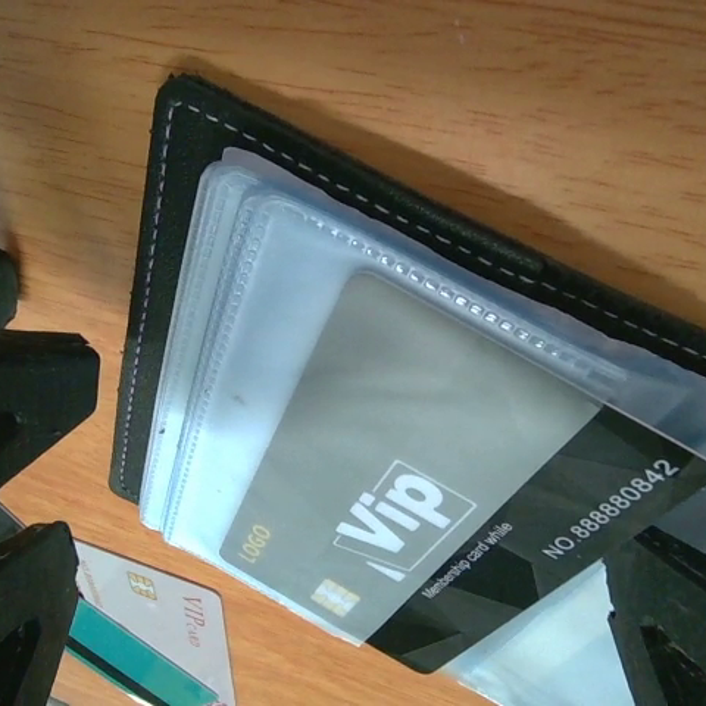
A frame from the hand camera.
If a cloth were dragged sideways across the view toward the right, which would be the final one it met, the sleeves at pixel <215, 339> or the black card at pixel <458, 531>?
the black card
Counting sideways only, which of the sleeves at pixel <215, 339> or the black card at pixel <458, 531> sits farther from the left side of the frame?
the black card
